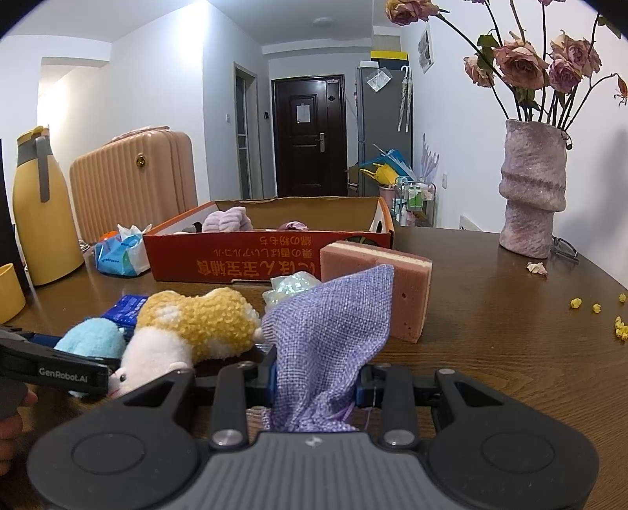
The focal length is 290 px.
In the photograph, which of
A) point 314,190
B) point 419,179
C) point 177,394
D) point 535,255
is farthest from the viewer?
point 314,190

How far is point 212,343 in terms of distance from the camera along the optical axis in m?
0.204

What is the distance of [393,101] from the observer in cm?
240.5

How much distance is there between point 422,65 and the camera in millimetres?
1673

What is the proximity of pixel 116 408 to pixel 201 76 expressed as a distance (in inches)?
118.54

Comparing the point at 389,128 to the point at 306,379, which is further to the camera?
the point at 389,128

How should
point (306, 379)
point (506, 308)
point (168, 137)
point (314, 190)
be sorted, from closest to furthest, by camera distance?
point (306, 379) < point (506, 308) < point (168, 137) < point (314, 190)

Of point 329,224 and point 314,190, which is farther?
point 314,190

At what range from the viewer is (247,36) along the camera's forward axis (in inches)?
111.02

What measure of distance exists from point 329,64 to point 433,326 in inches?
187.32

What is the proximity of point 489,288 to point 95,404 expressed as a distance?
43.5 cm

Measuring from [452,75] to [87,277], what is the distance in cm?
180.9

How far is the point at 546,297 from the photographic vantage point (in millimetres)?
295

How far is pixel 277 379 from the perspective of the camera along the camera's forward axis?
107 mm

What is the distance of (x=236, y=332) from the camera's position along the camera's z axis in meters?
0.211

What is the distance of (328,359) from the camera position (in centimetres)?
11.9

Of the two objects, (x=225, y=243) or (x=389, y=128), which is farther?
(x=389, y=128)

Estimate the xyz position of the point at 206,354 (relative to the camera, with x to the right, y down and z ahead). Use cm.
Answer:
(-8.2, 5.4, 20.6)

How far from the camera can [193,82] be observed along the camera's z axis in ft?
6.939

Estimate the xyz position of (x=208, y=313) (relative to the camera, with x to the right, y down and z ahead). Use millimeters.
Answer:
(-79, 22, 205)

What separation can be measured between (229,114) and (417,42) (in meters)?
2.139

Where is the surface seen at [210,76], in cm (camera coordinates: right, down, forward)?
(-104.6, -206.3, 224.1)

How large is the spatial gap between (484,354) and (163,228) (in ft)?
1.421
